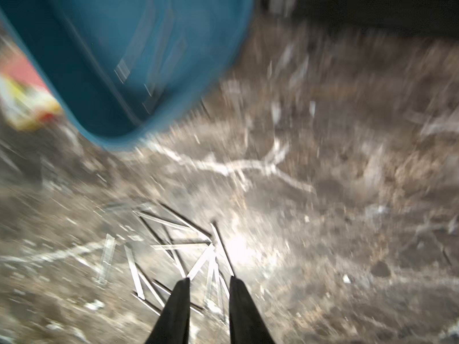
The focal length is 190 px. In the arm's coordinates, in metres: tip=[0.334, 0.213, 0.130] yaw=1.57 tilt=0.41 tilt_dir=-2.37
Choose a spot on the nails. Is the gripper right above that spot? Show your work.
Nails: pixel (178, 247)
Going straight down, the gripper lands at: (239, 209)
Error right in the picture ≈ -0.070 m
Error up in the picture ≈ -0.051 m
Picture right, in the arm's axes = (cos(yaw), sin(yaw)) = (cos(1.57), sin(1.57)) = (0.001, 1.000)
Picture up, in the arm's axes = (-sin(yaw), cos(yaw)) = (-1.000, 0.001)
Move = error right * picture right + error up * picture up = -0.070 * (0.001, 1.000) + (-0.051) * (-1.000, 0.001) = (0.051, -0.070) m
New position = tip + move = (0.334, 0.213) + (0.051, -0.070) = (0.385, 0.143) m
Distance to move = sqrt(0.051^2 + (-0.070)^2) = 0.087 m
Lined up (within 0.02 m)? 0.087 >= 0.02, so no
